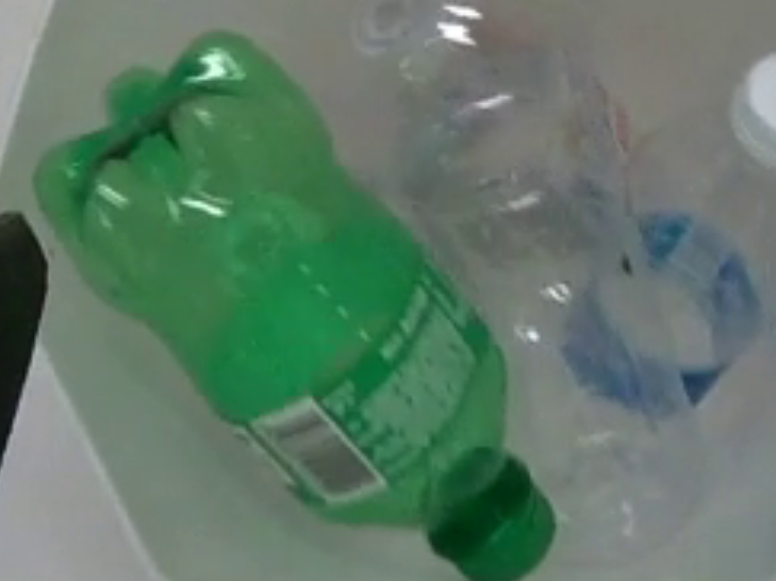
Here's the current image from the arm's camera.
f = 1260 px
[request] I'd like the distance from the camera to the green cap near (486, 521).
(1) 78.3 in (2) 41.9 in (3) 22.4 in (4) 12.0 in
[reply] 4
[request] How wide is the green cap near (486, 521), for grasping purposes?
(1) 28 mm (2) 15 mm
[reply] 1
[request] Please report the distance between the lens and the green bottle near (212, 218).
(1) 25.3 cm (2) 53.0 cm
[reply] 1
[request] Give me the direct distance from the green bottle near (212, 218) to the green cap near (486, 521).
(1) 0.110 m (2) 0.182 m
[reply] 1
